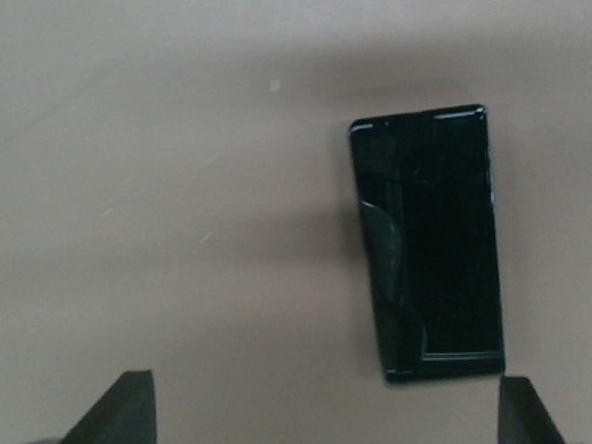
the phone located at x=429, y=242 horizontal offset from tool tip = Right 4 cm.
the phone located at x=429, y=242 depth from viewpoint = 31 cm.
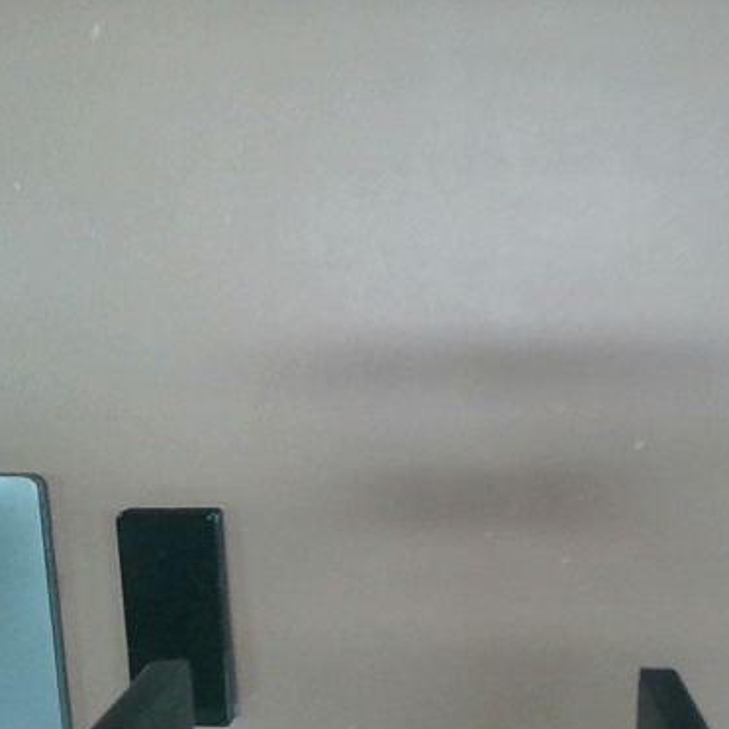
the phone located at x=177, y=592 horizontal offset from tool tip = Left 19 cm.
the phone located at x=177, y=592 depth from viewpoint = 53 cm.
